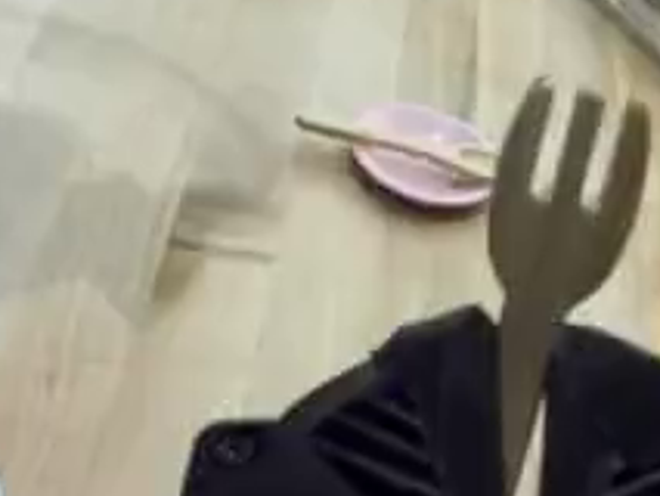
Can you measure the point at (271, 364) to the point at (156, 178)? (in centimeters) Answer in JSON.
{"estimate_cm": 12.1}
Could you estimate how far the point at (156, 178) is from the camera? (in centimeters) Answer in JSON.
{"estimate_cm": 53.9}
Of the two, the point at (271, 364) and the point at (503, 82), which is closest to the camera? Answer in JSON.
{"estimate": "point at (271, 364)"}
